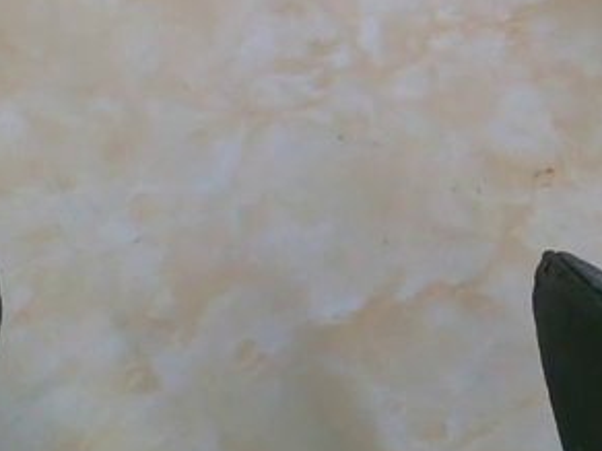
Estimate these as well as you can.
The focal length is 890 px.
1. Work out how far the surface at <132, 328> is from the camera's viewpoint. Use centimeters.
23.9cm
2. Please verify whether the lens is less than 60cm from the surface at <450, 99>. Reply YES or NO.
YES
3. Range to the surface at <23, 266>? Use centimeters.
24.4cm
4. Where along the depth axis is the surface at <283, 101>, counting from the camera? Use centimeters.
27.1cm
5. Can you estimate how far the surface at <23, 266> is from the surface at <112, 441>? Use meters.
0.054m
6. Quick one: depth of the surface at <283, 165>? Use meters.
0.262m
